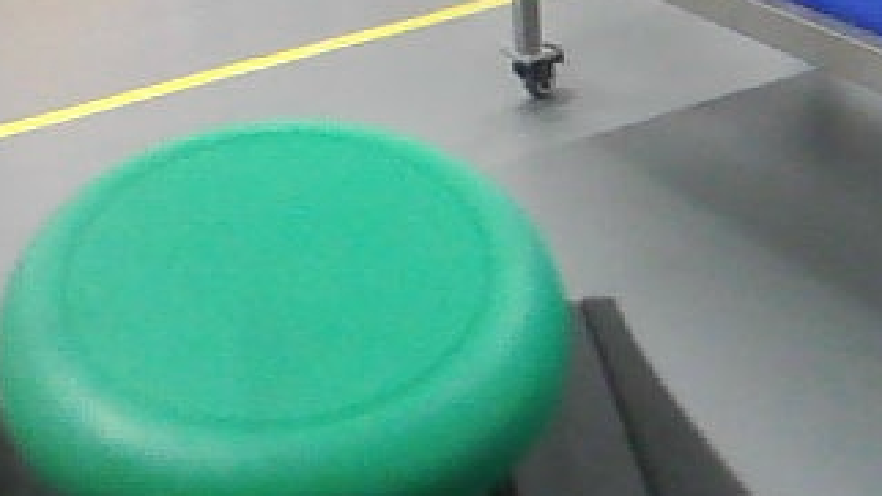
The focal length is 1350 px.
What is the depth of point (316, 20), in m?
3.13
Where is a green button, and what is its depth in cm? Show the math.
Pixel: (280, 341)
Opposite edges: (0, 313), (561, 369)
Apparent size = sqrt((561 - 0)^2 + (369 - 313)^2) = 564 px
Real size: about 3.6 cm
Depth = focal length * real size / apparent size = 1350 * 3.6 / 564 = 8.6 cm
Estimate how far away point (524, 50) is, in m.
2.58
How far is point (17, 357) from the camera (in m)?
0.08
